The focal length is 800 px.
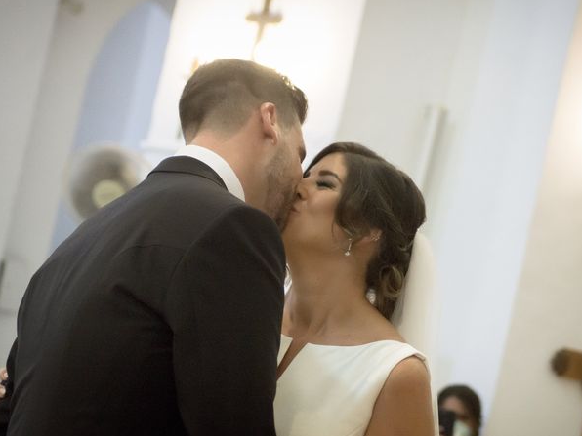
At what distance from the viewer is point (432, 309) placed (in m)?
2.57

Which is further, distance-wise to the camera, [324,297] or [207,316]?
[324,297]

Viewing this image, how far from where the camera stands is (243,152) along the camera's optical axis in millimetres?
2037

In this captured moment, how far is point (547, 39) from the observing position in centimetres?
476

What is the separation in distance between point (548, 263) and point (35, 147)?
3164 mm

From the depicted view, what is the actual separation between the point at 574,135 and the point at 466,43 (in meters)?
0.94

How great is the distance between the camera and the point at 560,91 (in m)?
4.52

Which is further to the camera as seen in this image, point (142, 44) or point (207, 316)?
point (142, 44)

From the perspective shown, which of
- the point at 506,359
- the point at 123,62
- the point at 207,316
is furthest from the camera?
the point at 123,62

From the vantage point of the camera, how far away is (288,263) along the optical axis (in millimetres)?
2528

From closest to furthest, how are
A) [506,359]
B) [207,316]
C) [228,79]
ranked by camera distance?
[207,316], [228,79], [506,359]

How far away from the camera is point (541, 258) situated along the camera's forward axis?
453cm

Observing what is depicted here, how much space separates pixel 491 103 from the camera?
4.93m

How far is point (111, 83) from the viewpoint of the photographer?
6.49m

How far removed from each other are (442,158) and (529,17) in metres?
1.01

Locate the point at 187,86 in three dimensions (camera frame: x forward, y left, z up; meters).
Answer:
(2.17, 0.28, 0.36)

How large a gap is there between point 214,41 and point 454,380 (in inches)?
96.6

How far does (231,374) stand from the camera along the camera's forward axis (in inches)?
62.3

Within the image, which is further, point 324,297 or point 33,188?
point 33,188

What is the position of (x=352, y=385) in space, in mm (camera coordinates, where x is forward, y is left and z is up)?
(2266, -174, -479)

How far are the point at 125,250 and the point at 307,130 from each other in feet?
9.13

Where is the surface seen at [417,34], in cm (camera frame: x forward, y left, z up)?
(487, -77, 112)

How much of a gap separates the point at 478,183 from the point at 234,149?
3.18 m
